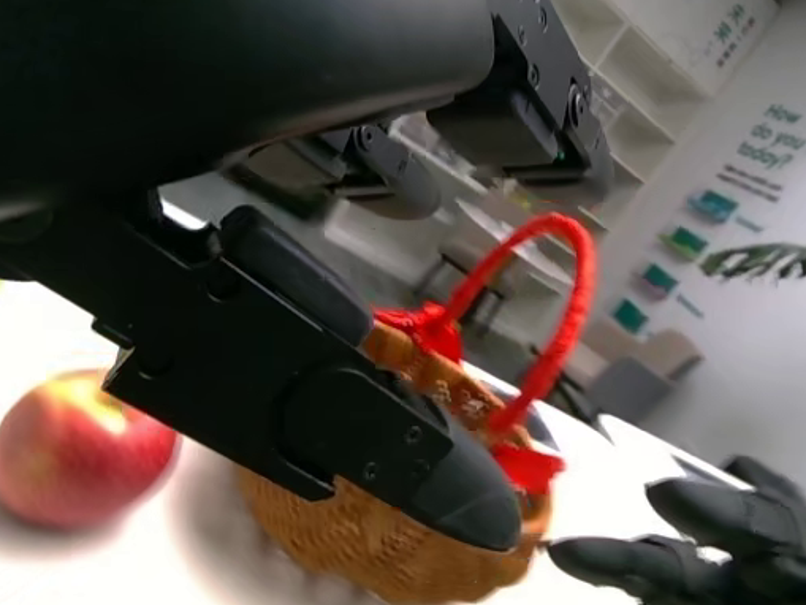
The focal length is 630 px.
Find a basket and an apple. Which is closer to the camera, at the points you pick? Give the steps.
Basket: at (395, 559), depth ≈ 29.3 cm
Apple: at (64, 448), depth ≈ 24.4 cm
Comparison: 24.4 < 29.3
Closer to the camera: apple
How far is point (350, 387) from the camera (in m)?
0.096
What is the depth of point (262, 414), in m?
0.091
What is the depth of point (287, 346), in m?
0.091
